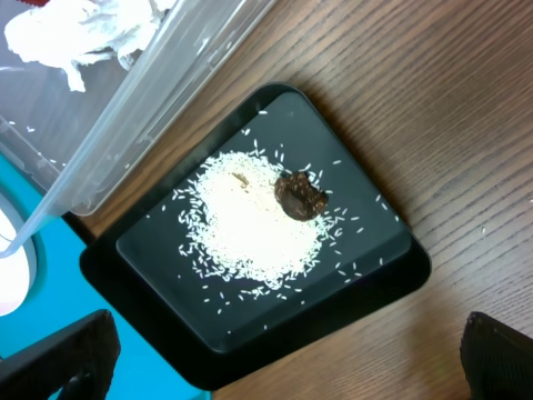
Operator: What's the approach distance from the fingertips to the black tray at x=215, y=346? Reply in plain English.
Robot: Looks like 21.3 cm.
Operator: Looking at the image, does the black tray at x=215, y=346 sit to the right of the end effector?
Robot: Nope.
